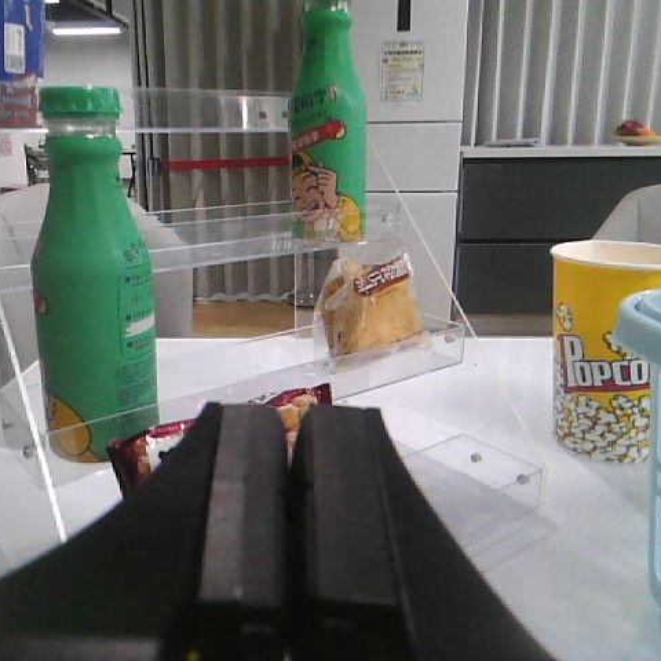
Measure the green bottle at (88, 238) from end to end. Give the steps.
Physical size ~ 19.9 cm
Edges: (77, 87), (106, 457)
Size in pixels = sqrt((106 - 77)**2 + (457 - 87)**2) = 371 px
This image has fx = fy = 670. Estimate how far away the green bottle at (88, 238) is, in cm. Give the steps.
Depth = focal length * physical size / size in pixels = 670 * 19.9 / 371 = 35.9 cm
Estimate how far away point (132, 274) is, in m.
0.371
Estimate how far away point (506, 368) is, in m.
0.828
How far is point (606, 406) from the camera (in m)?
0.574
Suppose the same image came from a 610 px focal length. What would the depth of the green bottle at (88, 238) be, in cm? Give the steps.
Depth = focal length * physical size / size in pixels = 610 * 19.9 / 371 = 32.7 cm
